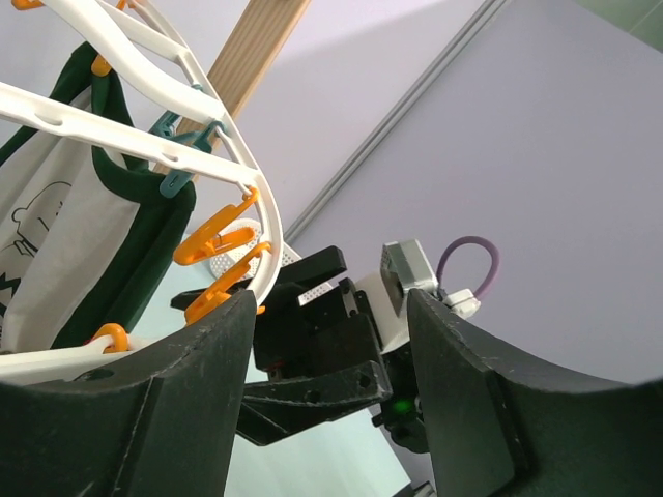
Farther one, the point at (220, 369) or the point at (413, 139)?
The point at (413, 139)
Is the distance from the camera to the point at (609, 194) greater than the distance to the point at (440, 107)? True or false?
False
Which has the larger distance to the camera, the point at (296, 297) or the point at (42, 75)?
The point at (42, 75)
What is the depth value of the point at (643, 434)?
41mm
